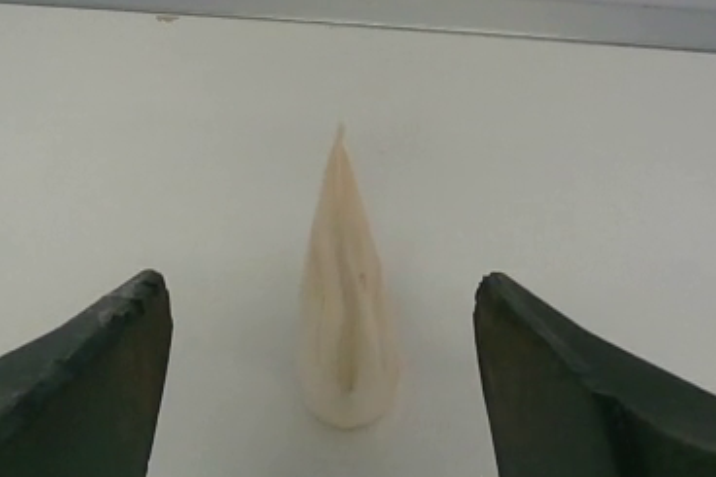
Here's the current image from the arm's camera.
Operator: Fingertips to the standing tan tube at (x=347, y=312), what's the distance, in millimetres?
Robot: 132 millimetres
